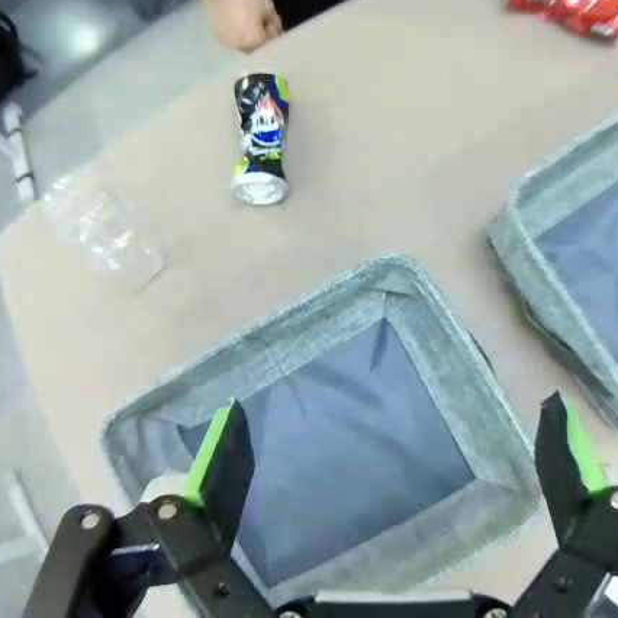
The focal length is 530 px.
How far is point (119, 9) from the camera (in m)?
1.73
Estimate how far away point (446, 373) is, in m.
0.42
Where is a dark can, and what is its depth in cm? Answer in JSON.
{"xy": [258, 139], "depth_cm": 43.7}
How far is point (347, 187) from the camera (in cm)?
46.7
